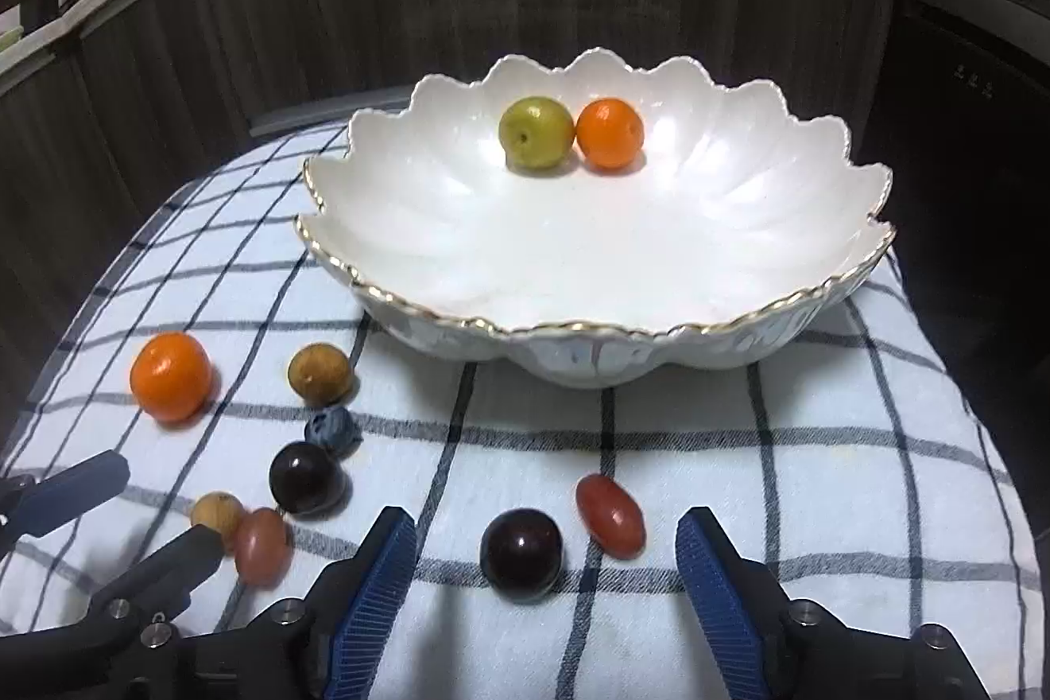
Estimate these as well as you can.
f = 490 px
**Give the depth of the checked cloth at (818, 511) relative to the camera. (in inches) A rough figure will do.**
6

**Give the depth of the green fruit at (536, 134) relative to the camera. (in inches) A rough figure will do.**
11

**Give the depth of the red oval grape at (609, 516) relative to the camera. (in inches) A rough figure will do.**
6

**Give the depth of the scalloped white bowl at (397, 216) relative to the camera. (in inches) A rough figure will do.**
10

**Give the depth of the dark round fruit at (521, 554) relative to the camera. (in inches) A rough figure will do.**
5

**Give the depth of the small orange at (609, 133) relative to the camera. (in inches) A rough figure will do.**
10

